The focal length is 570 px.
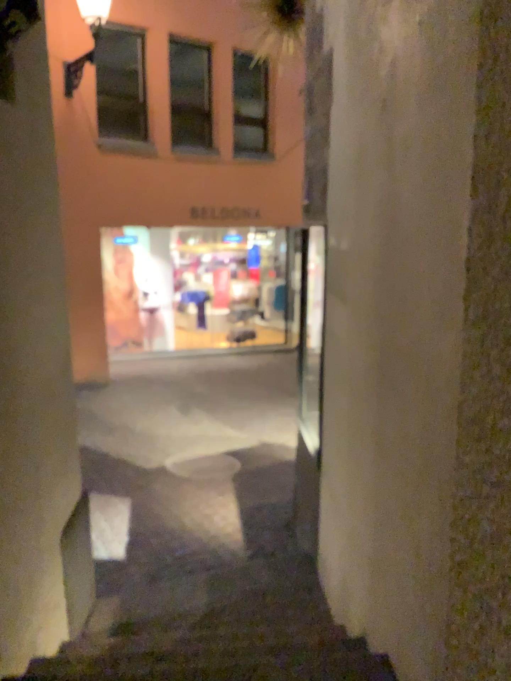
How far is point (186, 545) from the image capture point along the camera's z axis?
388 centimetres

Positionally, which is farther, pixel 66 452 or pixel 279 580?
pixel 279 580

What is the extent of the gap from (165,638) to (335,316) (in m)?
1.67

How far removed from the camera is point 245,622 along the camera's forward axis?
2.87 m

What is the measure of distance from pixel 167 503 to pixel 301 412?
1.37 m

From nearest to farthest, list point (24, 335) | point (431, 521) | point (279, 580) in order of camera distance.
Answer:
point (431, 521) → point (24, 335) → point (279, 580)

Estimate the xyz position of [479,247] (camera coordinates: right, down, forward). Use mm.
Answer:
(458, -175, 1168)

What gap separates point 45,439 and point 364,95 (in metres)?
1.86

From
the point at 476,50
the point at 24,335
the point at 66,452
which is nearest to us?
the point at 476,50

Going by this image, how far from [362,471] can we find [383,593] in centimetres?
50

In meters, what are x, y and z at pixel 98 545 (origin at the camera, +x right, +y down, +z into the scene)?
(-0.99, 1.35, 3.65)

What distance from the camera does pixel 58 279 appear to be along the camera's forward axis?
2523mm

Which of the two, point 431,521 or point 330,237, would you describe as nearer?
point 431,521

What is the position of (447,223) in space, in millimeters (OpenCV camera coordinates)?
(464, -264, 1379)

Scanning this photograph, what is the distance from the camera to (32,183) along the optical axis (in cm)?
219

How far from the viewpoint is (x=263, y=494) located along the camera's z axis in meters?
4.85

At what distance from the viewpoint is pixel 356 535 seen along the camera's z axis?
2.48 m

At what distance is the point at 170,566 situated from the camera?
3.55 metres

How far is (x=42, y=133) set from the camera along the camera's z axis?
7.64ft

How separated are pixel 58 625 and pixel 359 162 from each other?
2.32 m

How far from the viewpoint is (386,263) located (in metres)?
1.95

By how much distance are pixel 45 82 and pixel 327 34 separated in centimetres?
145

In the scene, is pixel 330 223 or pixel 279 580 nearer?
pixel 330 223
